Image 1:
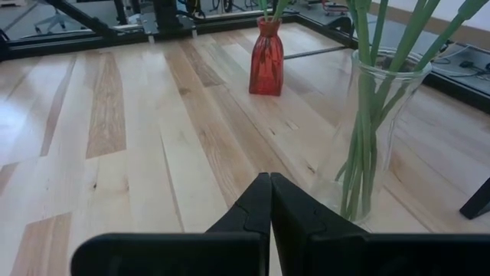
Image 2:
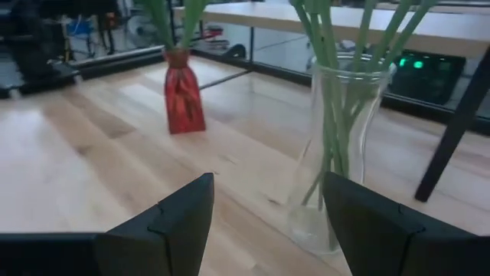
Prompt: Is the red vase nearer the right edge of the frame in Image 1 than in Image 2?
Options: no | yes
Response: yes

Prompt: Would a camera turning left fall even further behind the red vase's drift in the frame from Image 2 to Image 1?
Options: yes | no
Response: yes

